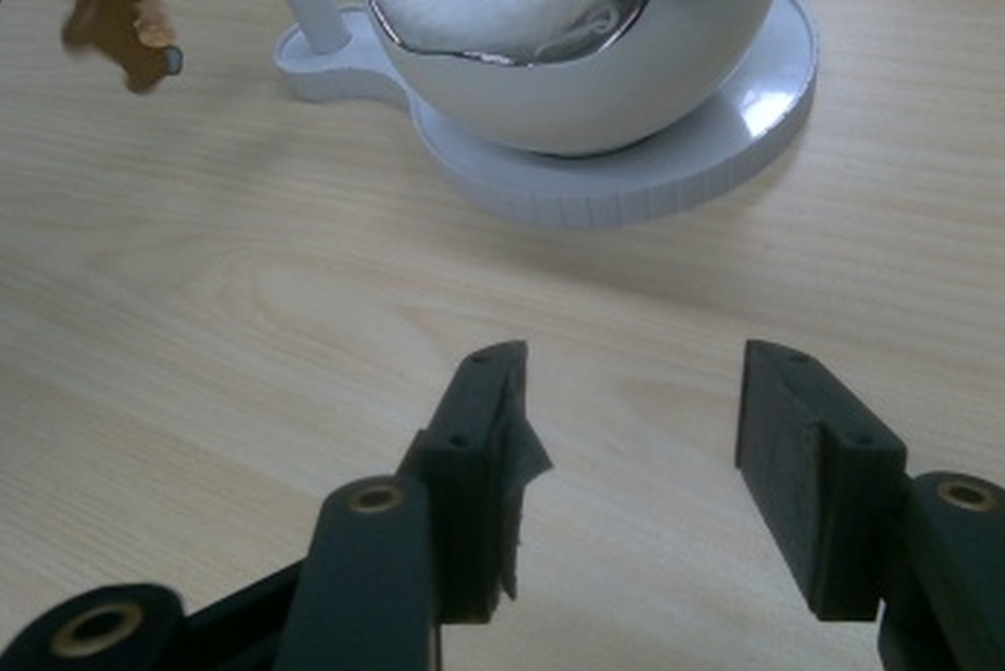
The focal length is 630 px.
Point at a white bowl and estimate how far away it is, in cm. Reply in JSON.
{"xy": [585, 106], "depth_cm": 18.3}
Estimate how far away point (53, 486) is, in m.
0.21
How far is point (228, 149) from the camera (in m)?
0.29
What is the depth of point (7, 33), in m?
0.41
